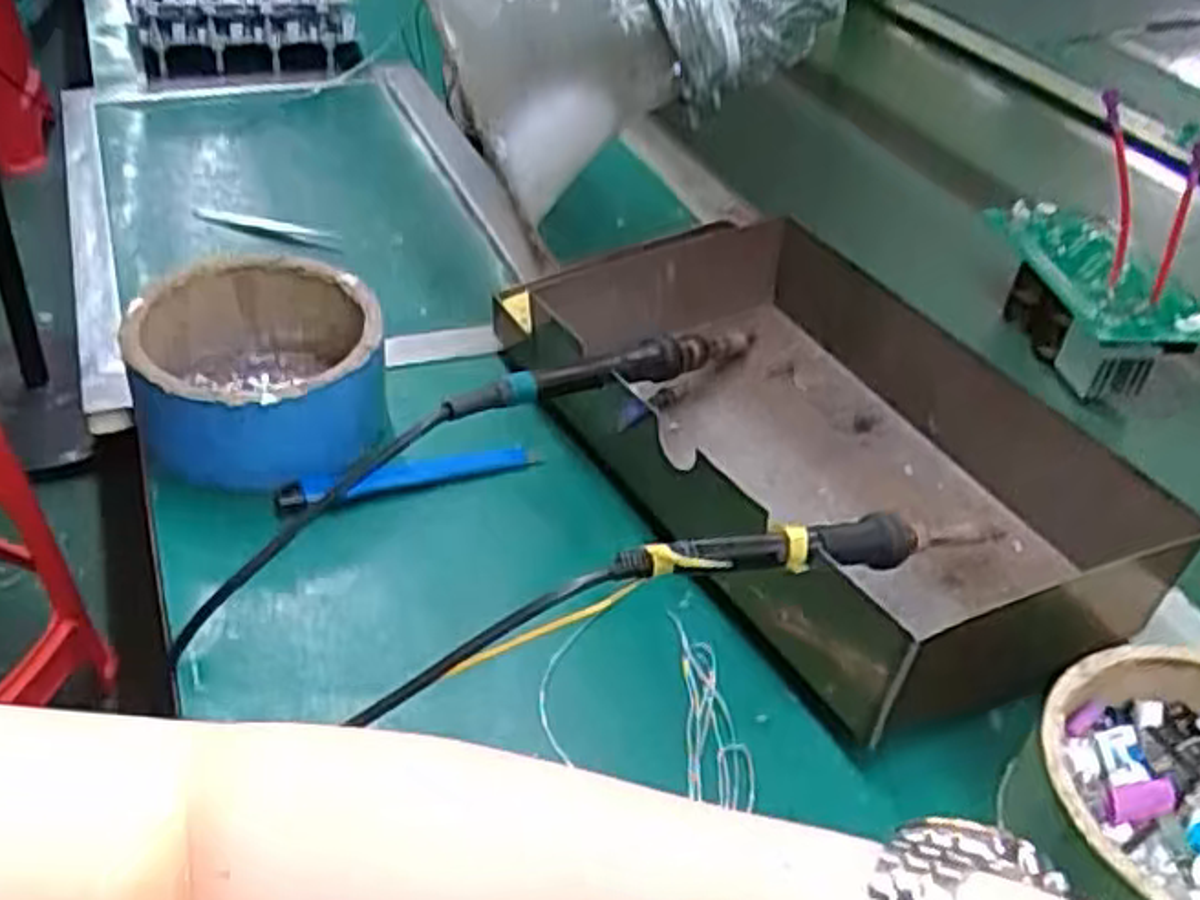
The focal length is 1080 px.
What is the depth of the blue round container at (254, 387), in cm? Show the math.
Edges: (121, 357), (385, 357)
Real size: about 13.5 cm
Apparent size = 385 - 121 = 264 px
Depth = focal length * real size / apparent size = 1080 * 13.5 / 264 = 55.2 cm
